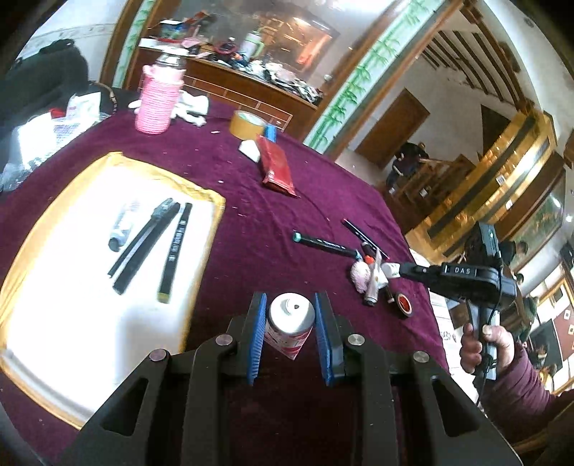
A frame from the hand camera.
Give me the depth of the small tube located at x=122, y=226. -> approximately 189 mm
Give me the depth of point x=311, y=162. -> approximately 640 mm
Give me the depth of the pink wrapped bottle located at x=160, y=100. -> approximately 297 mm
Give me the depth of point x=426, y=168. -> approximately 2900 mm
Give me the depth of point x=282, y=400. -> approximately 188 mm
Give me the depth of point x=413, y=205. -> approximately 3150 mm
